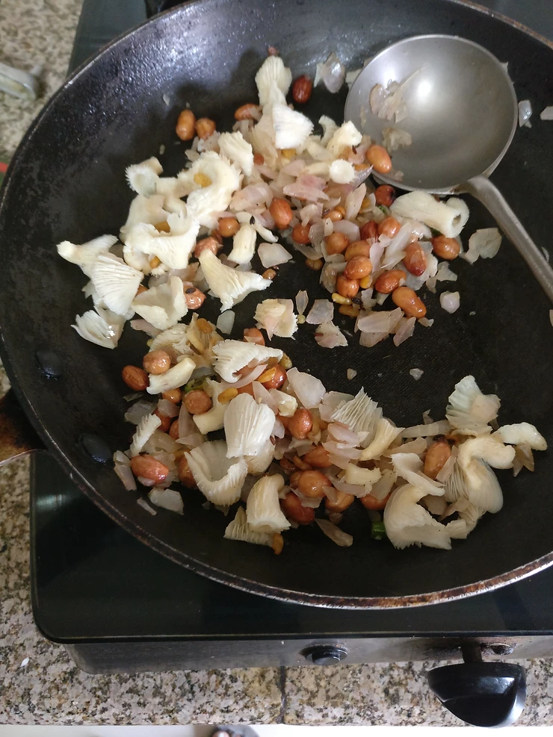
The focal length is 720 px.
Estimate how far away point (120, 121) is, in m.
0.463
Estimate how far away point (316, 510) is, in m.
0.404
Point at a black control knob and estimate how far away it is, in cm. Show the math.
Position in the image: (480, 689)
Edge pixels: (428, 675), (524, 701)
Apparent size = sqrt((524 - 428)**2 + (701 - 675)**2) = 99 px
Physical size ~ 4.7 cm
Distance from the camera = focal length * physical size / apparent size = 720 * 4.7 / 99 = 34.2 cm
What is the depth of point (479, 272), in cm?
46.2
